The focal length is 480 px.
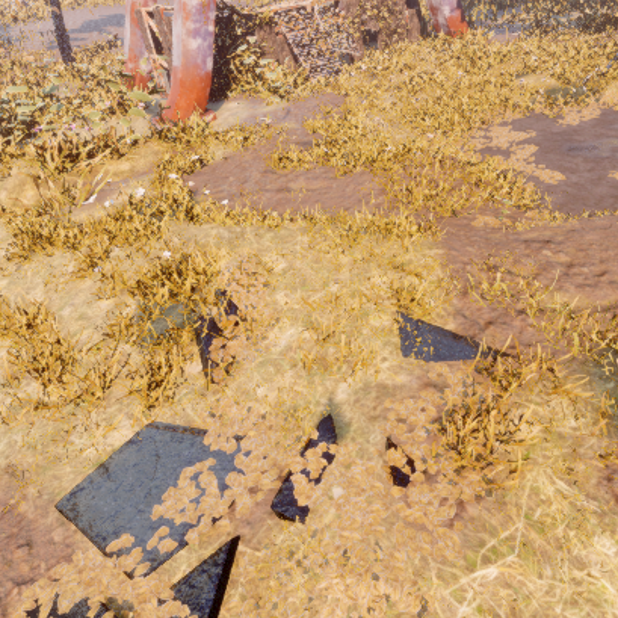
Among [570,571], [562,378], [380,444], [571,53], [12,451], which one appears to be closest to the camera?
[570,571]

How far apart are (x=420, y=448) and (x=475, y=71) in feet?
59.0

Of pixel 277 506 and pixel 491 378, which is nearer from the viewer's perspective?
pixel 277 506

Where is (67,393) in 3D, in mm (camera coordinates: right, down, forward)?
(-3411, 1135, 7233)

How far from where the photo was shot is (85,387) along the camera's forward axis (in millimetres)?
7395

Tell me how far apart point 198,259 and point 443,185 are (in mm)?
5850

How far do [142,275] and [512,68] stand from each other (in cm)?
1712

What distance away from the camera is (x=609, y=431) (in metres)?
5.27

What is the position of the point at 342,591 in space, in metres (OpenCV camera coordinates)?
(0.30, 2.38, 4.52)

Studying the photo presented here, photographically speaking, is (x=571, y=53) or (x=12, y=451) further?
(x=571, y=53)

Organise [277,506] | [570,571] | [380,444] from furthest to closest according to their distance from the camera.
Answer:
1. [380,444]
2. [277,506]
3. [570,571]

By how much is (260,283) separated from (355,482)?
3.90m

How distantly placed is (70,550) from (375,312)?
15.4 feet

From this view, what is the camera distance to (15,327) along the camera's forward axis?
9108 millimetres

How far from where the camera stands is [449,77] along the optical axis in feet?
63.4

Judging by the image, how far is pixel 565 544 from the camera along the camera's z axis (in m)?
4.55

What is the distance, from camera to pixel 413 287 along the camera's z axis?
7.60m

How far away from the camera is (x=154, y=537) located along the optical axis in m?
5.50

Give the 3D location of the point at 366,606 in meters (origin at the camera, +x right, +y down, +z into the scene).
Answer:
(0.50, 2.45, 4.42)

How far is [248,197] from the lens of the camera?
37.8 feet

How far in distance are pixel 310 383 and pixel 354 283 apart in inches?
75.8

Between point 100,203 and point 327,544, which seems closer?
point 327,544

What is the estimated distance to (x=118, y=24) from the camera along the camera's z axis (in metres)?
40.0
